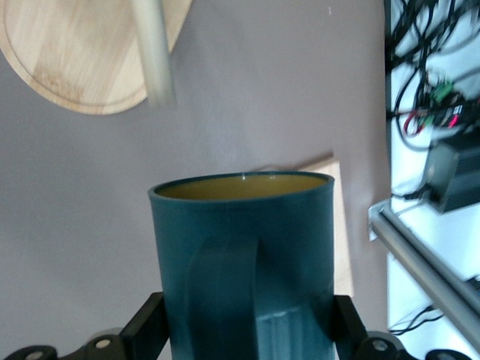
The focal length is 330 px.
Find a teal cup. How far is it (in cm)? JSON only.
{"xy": [245, 240], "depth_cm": 10.7}
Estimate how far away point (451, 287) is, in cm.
42.3
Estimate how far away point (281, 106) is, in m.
0.40
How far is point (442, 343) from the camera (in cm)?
98.9
